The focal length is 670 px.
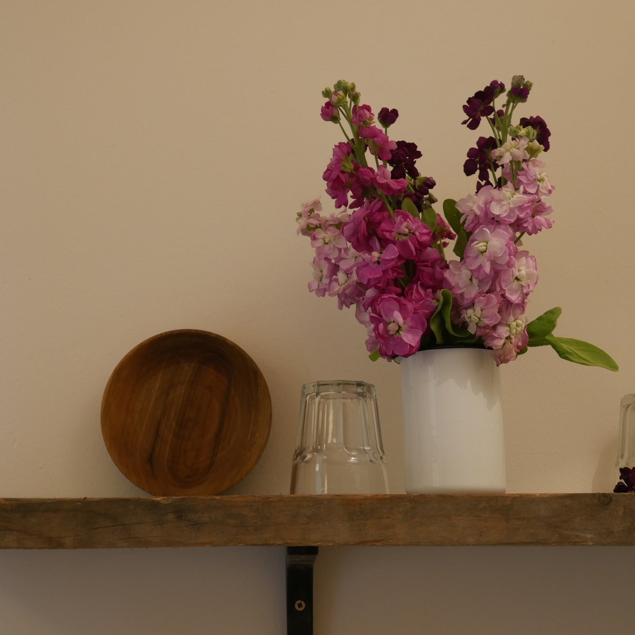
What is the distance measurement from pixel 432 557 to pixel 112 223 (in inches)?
24.7

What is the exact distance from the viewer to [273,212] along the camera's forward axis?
966 millimetres

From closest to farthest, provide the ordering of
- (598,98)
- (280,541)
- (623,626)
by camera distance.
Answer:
(280,541) → (623,626) → (598,98)

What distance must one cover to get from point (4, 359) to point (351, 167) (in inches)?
21.1

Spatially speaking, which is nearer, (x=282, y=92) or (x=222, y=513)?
(x=222, y=513)

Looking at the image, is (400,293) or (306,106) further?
(306,106)

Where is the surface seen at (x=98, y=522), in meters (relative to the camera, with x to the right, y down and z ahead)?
(-0.20, 0.19, 0.62)

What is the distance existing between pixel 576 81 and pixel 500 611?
77cm

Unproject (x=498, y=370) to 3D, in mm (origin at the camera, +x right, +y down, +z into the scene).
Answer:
(202, 59, 751)

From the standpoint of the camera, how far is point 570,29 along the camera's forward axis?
1032 mm

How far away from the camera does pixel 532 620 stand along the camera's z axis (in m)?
0.86

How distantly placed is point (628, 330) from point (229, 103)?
661 mm

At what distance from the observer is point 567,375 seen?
3.06 ft

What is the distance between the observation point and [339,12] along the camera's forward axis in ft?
3.36

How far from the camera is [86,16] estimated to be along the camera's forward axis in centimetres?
100

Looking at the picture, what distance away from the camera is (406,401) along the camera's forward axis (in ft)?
2.47

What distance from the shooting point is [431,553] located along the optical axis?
34.1 inches

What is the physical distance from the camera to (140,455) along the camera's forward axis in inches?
32.9

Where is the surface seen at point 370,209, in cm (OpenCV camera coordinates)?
(6, -11, 71)

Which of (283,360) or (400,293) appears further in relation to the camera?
(283,360)

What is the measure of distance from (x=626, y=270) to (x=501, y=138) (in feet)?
1.08

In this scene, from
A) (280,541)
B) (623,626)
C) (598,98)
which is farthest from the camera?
(598,98)

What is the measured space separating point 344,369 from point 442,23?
55cm
